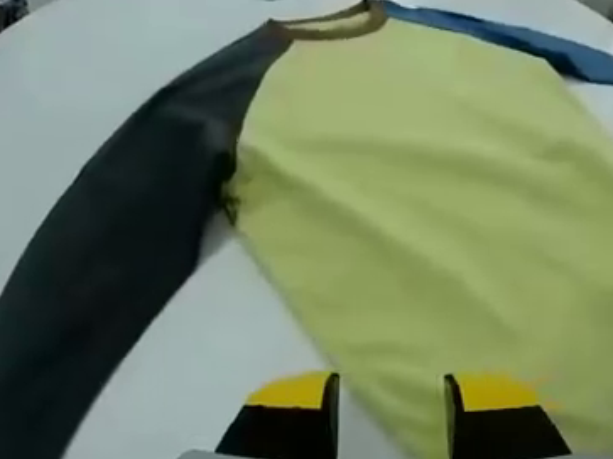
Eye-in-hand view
### Say the depth of the yellow long-sleeved cloth shirt at (466, 215). (Unit: cm)
17.6 centimetres.

### what depth is the spot at pixel (303, 76) at
(Unit: cm)
26.2 centimetres.

### closer to camera: the spot at pixel (86, 250) or the spot at pixel (473, 112)?
The spot at pixel (86, 250).

